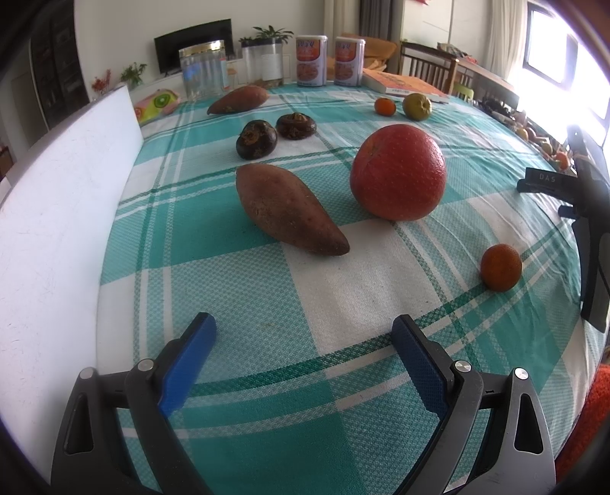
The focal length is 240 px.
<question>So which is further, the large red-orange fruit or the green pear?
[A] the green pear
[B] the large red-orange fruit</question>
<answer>A</answer>
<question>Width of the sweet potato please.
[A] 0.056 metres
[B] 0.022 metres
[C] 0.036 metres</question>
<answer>C</answer>
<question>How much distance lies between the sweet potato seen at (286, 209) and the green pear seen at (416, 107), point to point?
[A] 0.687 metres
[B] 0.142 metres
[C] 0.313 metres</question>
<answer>C</answer>
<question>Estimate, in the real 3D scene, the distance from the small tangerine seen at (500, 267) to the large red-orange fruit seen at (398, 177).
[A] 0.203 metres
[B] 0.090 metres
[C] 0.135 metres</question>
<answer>B</answer>
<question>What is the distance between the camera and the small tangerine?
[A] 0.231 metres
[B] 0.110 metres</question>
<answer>B</answer>
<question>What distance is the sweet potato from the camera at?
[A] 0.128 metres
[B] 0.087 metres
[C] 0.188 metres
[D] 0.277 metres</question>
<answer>A</answer>
